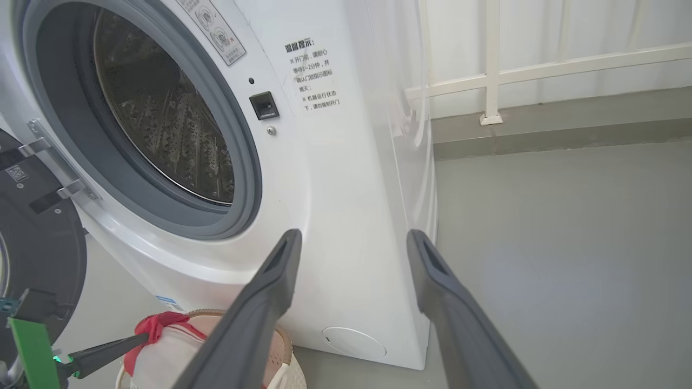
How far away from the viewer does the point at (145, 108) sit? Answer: About 0.472 m
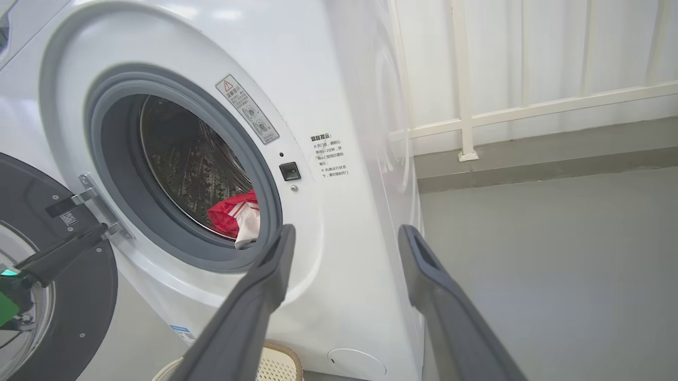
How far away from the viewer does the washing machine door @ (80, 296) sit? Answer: About 0.402 m
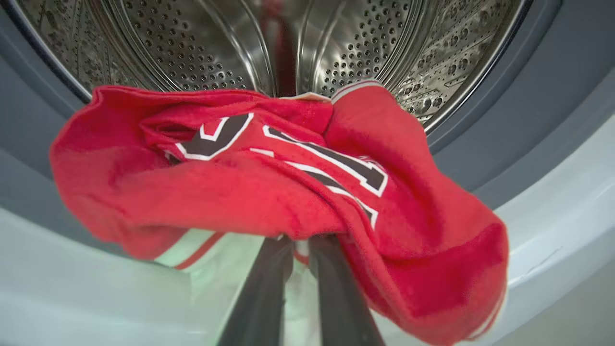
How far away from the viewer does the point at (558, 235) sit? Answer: About 0.144 m
